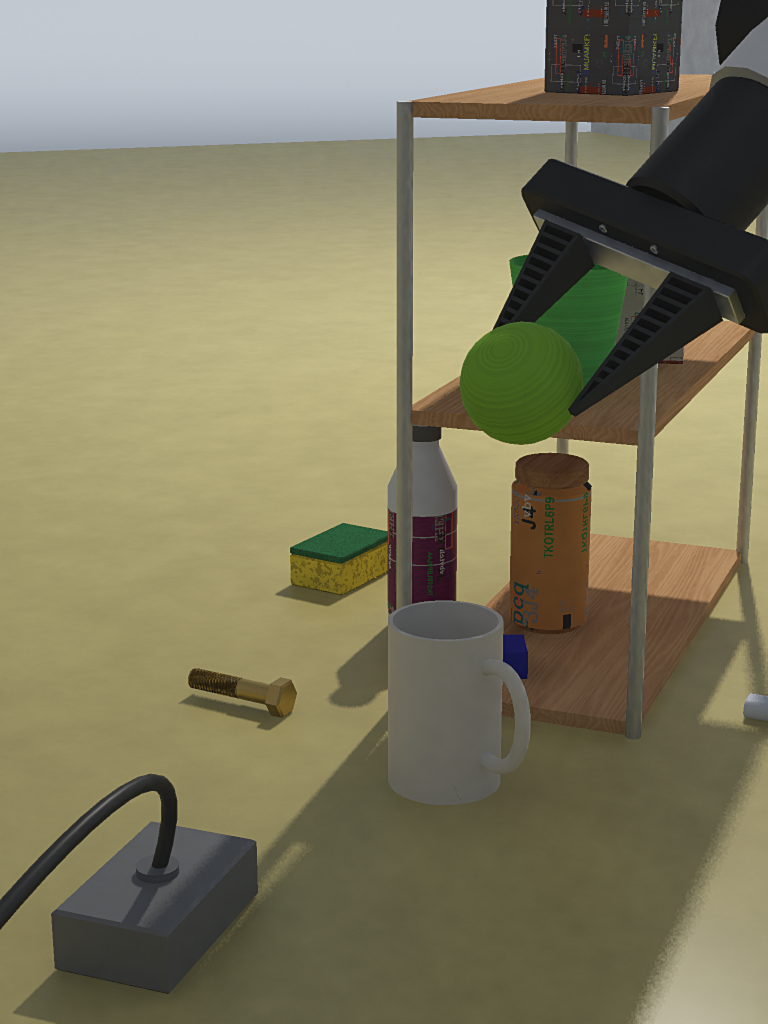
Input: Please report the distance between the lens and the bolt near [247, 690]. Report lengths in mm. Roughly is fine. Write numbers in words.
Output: one thousand two hundred sixty-eight millimetres
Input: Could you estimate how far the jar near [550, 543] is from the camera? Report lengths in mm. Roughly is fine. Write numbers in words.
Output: one thousand three hundred sixty-two millimetres
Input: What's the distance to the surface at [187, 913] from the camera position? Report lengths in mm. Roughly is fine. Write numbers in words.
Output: nine hundred twenty-five millimetres
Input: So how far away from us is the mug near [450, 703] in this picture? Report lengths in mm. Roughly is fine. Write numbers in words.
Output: one thousand one hundred three millimetres
